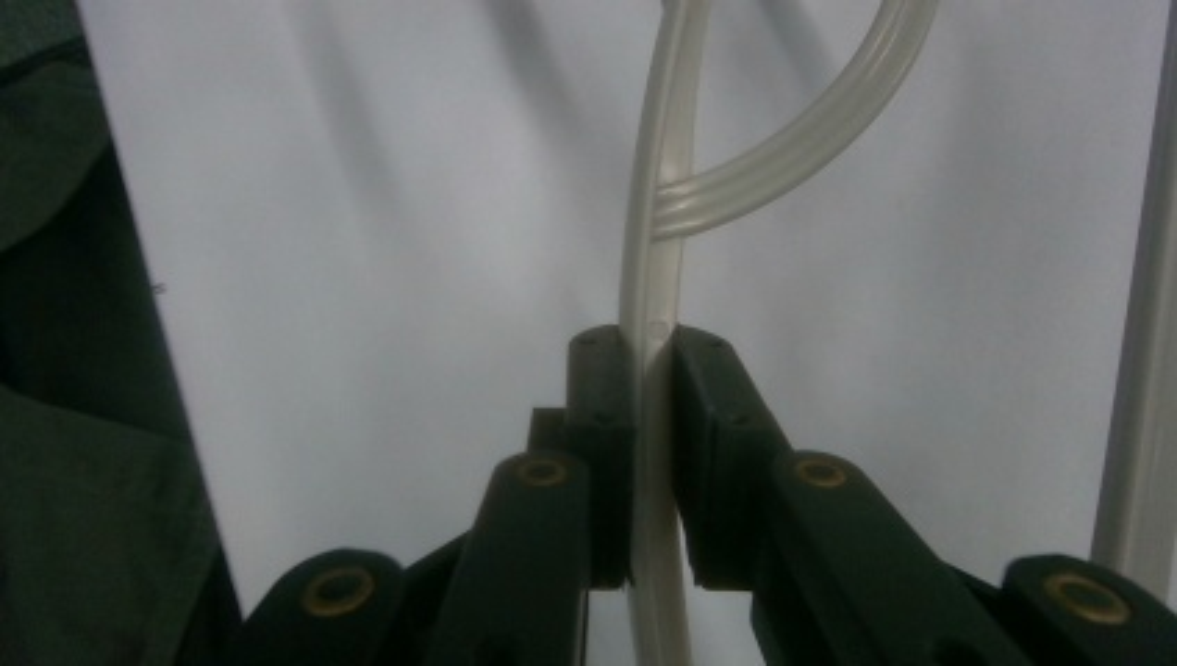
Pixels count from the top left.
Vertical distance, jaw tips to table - 4 cm.
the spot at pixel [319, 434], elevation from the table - 0 cm.
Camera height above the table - 16 cm.
